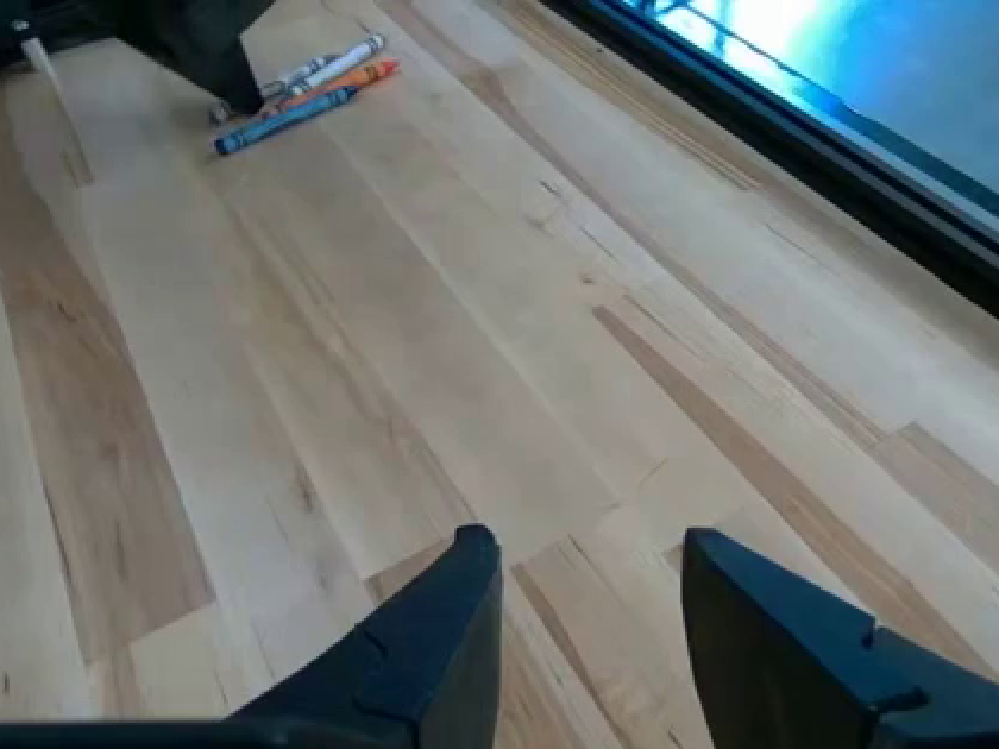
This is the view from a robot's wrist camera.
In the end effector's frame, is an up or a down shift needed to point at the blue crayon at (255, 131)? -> Up
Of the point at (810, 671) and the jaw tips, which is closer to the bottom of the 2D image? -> The point at (810, 671)
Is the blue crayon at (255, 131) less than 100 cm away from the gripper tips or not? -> Yes
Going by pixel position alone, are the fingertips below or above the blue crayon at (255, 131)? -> Below
